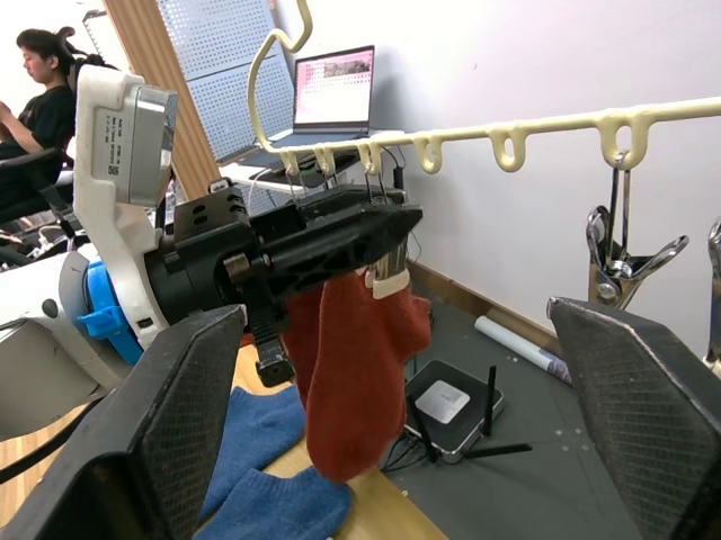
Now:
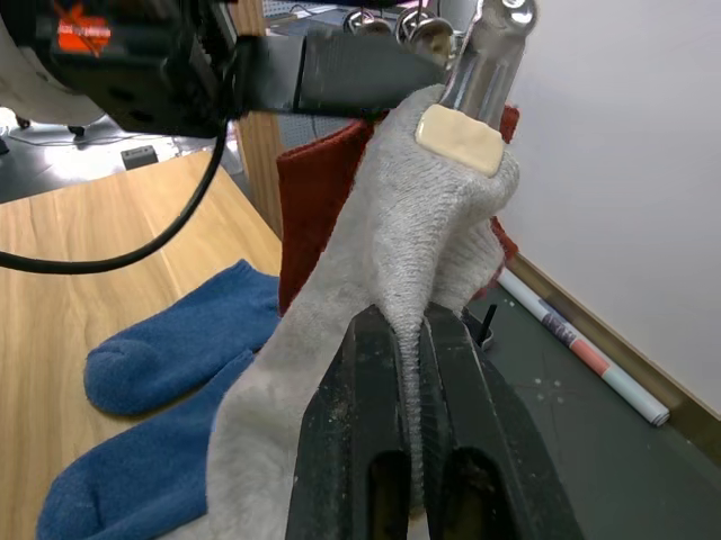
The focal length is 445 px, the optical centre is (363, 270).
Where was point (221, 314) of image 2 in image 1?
[225, 440]
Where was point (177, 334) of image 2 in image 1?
hidden
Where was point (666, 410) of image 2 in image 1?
hidden
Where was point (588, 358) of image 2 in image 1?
hidden
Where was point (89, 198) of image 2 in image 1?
hidden
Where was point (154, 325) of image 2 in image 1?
hidden
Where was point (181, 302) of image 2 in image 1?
hidden
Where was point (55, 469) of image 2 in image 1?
out of view
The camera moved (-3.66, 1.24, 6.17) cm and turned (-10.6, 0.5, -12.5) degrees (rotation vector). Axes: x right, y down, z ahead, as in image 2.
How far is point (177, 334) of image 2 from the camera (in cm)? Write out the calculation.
Match in image 1: hidden, so can't triangulate
Depth by eye ~ 33.9 cm
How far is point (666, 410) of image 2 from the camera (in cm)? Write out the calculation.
Match in image 1: hidden, so can't triangulate
Depth by eye ~ 99.1 cm
